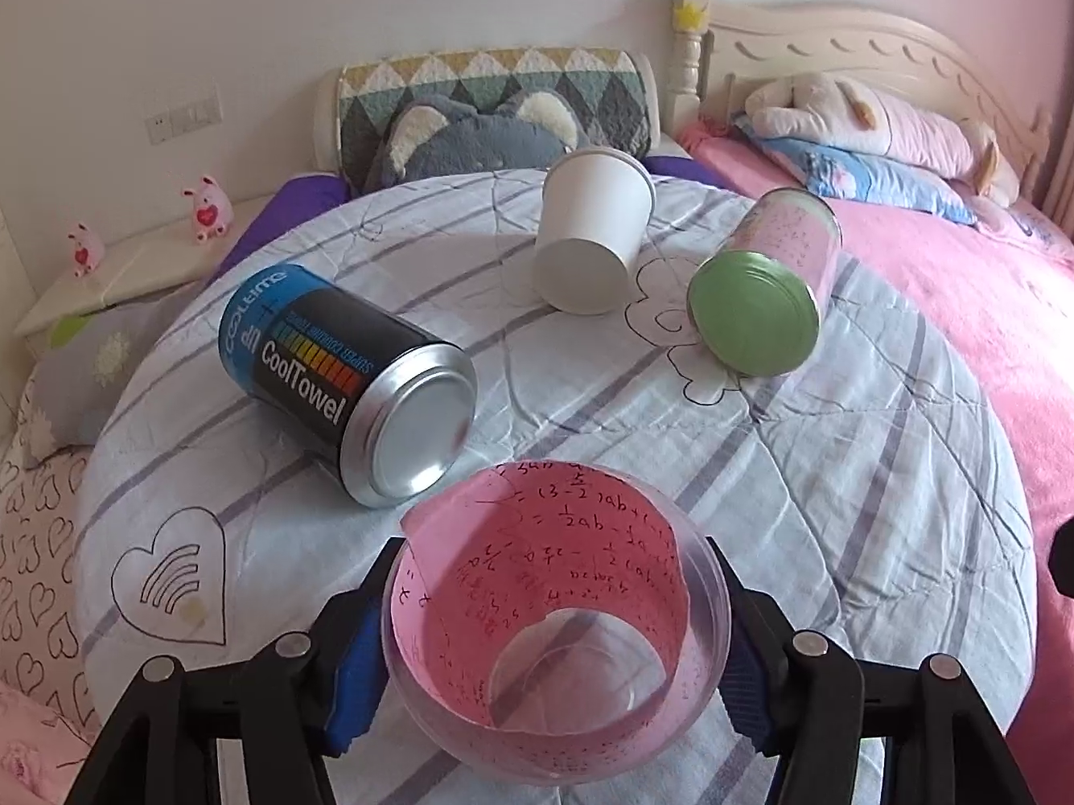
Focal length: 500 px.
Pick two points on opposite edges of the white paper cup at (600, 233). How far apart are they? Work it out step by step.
Physical span ≈ 5.7 cm
Opposite edges: (541, 217), (641, 245)
Span in the image = sqrt((641 - 541)^2 + (245 - 217)^2) = 104 px
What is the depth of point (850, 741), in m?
0.049
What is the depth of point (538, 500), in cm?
11.0
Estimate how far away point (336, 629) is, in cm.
8.2
